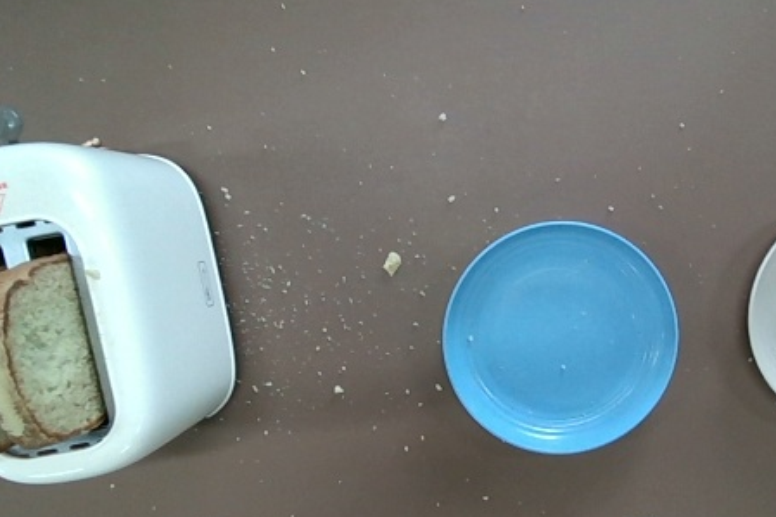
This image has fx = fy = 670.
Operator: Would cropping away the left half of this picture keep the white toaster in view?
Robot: no
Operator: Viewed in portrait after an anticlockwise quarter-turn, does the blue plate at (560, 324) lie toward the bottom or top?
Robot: top
